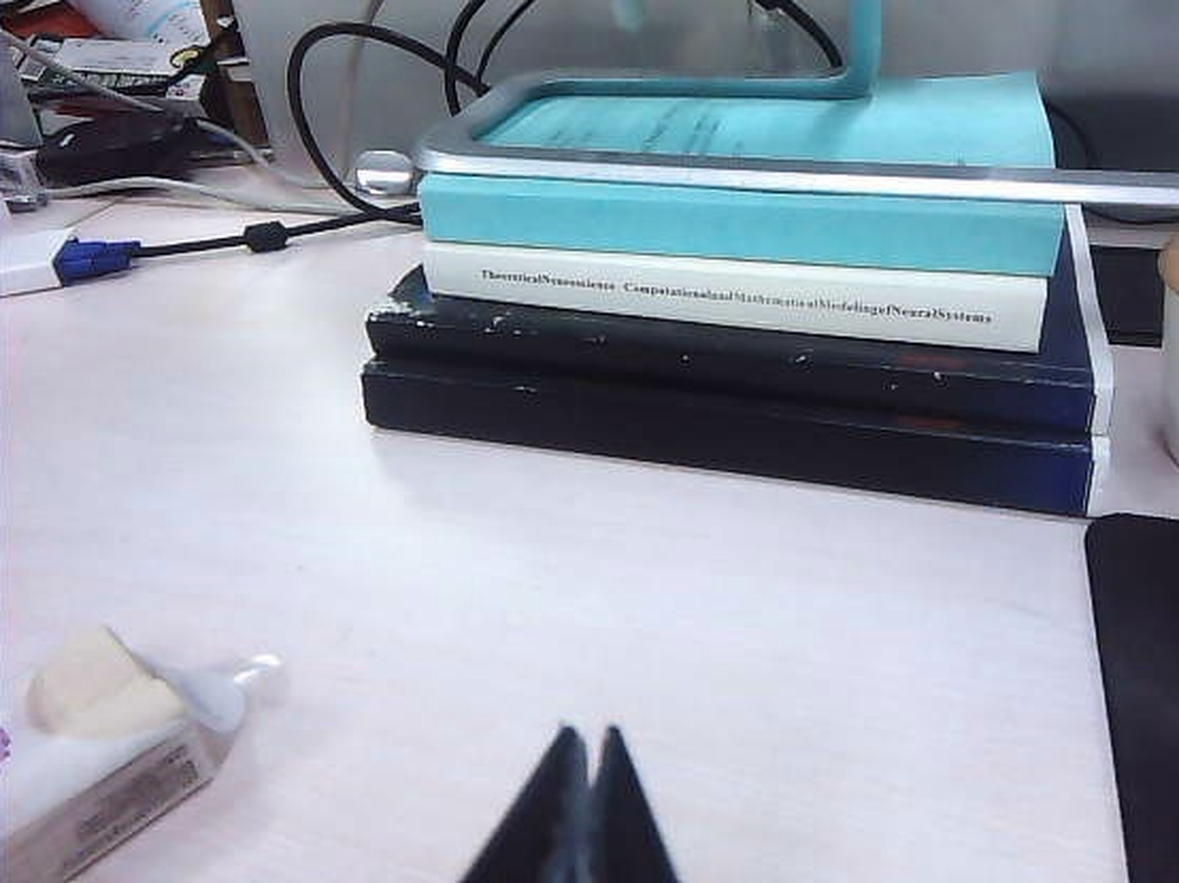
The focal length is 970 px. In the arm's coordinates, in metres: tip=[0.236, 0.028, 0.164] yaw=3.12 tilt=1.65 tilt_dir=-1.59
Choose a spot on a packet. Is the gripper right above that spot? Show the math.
Packet: pixel (90, 779)
Where the gripper would land: below the image
Offset right in the image ≈ -0.144 m
Offset up in the image ≈ 0.095 m
Image right, in the arm's axes = (cos(yaw), sin(yaw)) = (cos(3.12), sin(3.12)) = (-1.000, 0.022)
Image up, in the arm's axes = (-sin(yaw), cos(yaw)) = (-0.022, -1.000)
Move = offset right × image right + offset up × image up = -0.144 × (-1.000, 0.022) + 0.095 × (-0.022, -1.000) = (0.142, -0.098) m
Target = tip + move = (0.236, 0.028) + (0.142, -0.098) = (0.378, -0.070) m
Distance to move = √(0.142² + (-0.098)²) = 0.173 m
Lined up (within 0.02 m)? 0.173 ≥ 0.02, so no
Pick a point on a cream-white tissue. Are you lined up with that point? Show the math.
Cream-white tissue: pixel (81, 677)
Where the gripper would land: below the image
Offset right in the image ≈ -0.161 m
Offset up in the image ≈ 0.124 m
Image right, in the arm's axes = (cos(yaw), sin(yaw)) = (cos(3.12), sin(3.12)) = (-1.000, 0.022)
Image up, in the arm's axes = (-sin(yaw), cos(yaw)) = (-0.022, -1.000)
Move = offset right × image right + offset up × image up = -0.161 × (-1.000, 0.022) + 0.124 × (-0.022, -1.000) = (0.158, -0.128) m
Target = tip + move = (0.236, 0.028) + (0.158, -0.128) = (0.394, -0.100) m
Distance to move = √(0.158² + (-0.128)²) = 0.203 m
Lined up (within 0.02 m)? 0.203 ≥ 0.02, so no
